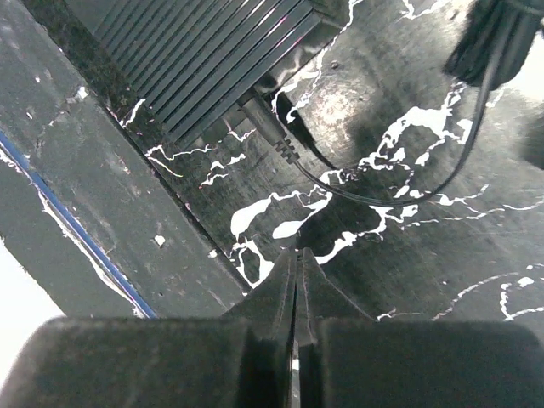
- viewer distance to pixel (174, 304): 20.3cm
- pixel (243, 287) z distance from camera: 18.4cm
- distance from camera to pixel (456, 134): 12.4cm
